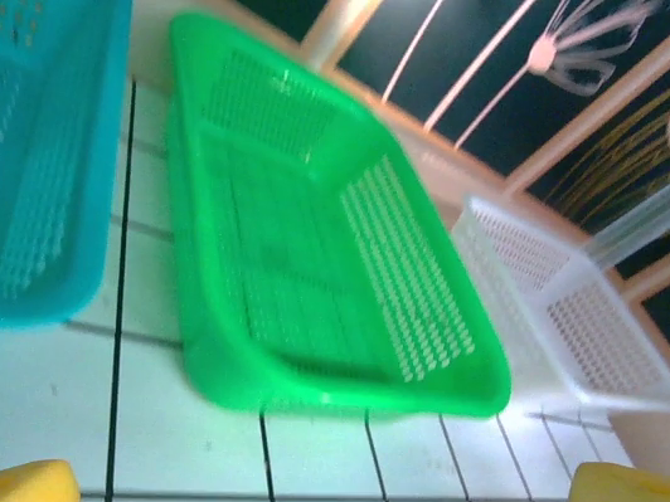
To aim directly at the teal basket seen at (19, 78), the end effector must shift, in its own camera frame, up.
Measured at the fingertips, my distance to the green basket seen at (330, 298) is 371 millimetres.
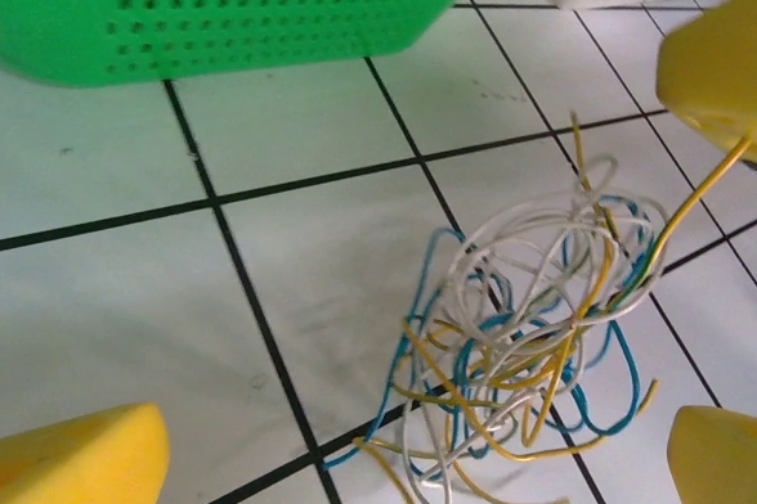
To aim directly at the green basket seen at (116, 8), the end effector must shift, in its own camera frame, up.
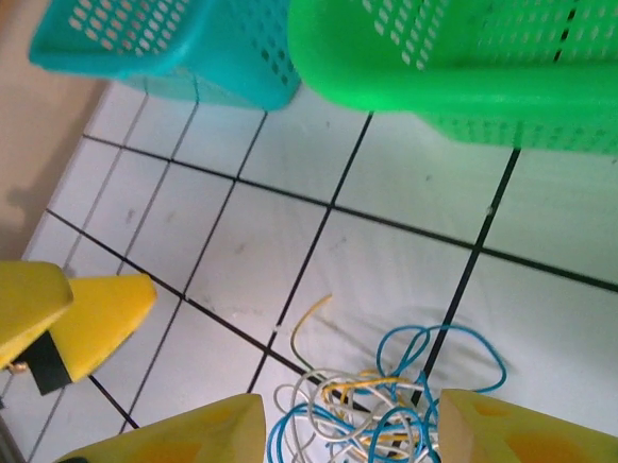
To aim directly at the teal basket seen at (197, 50), the end effector must shift, in its own camera frame, up.
